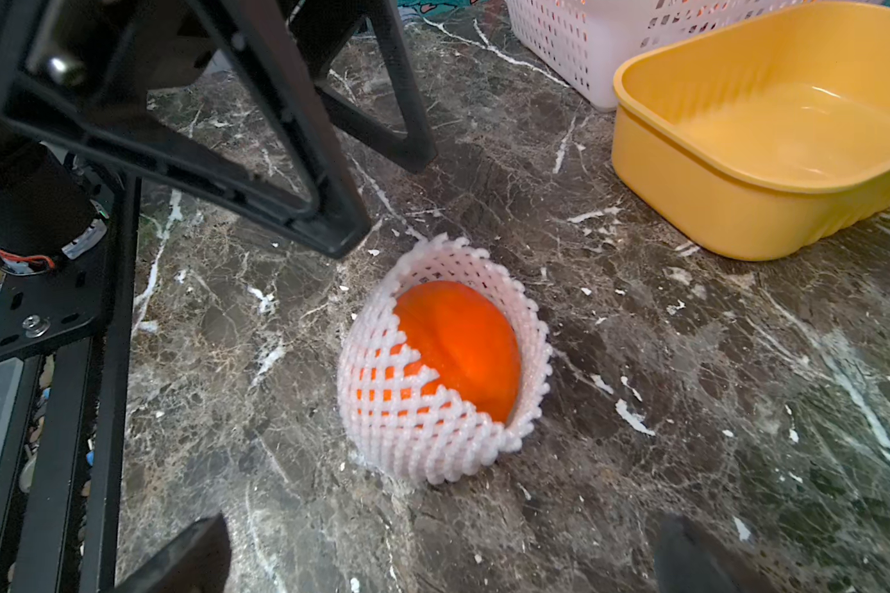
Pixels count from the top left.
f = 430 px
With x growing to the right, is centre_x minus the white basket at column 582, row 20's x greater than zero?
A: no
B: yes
A: no
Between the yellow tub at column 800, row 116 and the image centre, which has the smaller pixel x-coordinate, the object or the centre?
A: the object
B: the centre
B: the centre
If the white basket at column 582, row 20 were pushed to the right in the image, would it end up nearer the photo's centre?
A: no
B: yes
A: no
